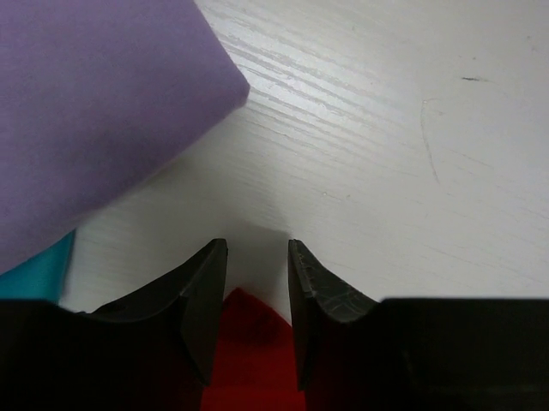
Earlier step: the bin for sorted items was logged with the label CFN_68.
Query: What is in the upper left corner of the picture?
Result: It is a piece of purple material that looks like cloth.
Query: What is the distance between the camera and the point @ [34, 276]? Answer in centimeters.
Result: 13.0 cm.
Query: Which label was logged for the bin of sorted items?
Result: CFN_68
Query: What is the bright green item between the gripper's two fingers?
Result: It's red, not green.
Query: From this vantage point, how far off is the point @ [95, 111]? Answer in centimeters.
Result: 10.1 cm.
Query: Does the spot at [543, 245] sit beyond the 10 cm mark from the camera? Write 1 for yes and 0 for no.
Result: 1
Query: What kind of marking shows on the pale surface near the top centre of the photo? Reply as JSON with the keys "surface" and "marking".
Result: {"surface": "pale tabletop", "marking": "fine grain-like lines"}
